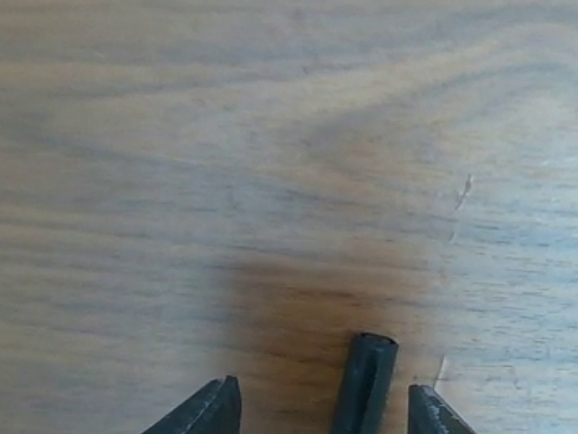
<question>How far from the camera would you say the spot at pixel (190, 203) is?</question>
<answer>6 in or so.</answer>
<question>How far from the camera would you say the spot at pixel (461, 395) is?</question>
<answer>6 in or so.</answer>
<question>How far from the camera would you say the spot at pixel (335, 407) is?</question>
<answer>6 in or so.</answer>
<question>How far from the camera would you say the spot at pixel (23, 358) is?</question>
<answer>7 in or so.</answer>
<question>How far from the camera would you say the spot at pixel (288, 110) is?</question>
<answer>6 in or so.</answer>
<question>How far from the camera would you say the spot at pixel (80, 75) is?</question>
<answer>6 in or so.</answer>
